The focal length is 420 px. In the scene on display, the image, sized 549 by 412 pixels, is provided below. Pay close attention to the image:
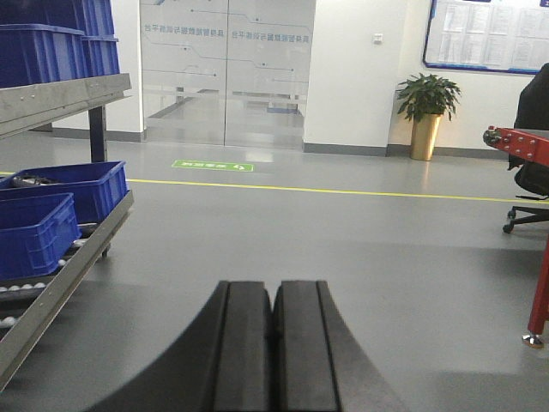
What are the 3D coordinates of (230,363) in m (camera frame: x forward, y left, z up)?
(0.084, 0.007, -0.035)

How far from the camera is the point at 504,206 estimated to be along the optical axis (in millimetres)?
3276

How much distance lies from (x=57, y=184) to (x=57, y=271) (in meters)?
0.434

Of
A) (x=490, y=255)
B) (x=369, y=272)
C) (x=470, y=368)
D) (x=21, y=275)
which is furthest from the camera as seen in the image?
(x=490, y=255)

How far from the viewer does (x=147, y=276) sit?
6.403ft

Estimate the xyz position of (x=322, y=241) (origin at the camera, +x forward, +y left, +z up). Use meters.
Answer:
(2.460, -0.326, -0.313)

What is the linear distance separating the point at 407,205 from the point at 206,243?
5.380ft

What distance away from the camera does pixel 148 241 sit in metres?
2.307

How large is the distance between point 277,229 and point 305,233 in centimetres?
17.4

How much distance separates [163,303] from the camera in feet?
5.769

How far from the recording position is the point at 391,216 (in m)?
2.929

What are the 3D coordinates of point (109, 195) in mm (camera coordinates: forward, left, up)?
(1723, 645, -29)

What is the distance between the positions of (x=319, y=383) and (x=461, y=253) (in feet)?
8.585

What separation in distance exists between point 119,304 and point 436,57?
4.361m

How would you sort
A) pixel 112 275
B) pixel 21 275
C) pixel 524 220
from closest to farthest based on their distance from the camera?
pixel 21 275
pixel 112 275
pixel 524 220

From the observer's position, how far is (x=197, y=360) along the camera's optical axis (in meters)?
0.084

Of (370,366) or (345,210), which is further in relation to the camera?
(345,210)

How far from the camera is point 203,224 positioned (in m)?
2.583

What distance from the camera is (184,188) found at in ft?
10.633

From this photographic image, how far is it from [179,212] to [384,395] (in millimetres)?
2743

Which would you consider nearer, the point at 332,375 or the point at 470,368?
the point at 332,375

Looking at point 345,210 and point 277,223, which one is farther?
point 345,210

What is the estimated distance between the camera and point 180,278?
1.952 m
